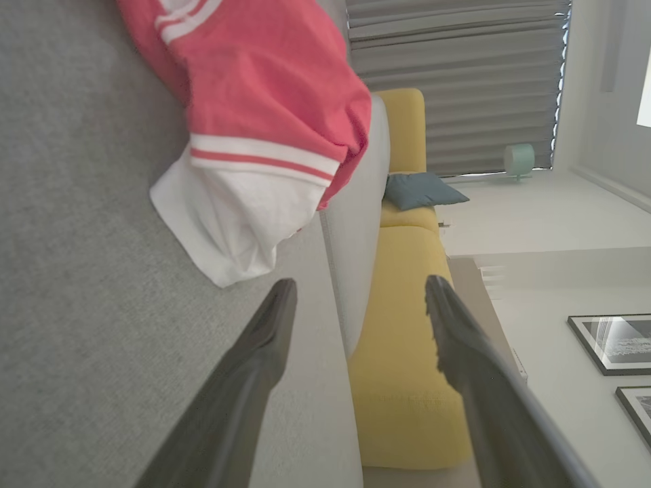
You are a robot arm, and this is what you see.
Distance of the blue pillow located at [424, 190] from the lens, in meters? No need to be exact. 1.97 meters
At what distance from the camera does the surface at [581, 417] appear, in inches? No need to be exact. 46 inches
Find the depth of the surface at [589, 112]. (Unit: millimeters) 3105 millimeters
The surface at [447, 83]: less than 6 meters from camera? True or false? true
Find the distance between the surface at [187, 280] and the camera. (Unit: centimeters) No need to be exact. 18 centimeters
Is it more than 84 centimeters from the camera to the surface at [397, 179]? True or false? true
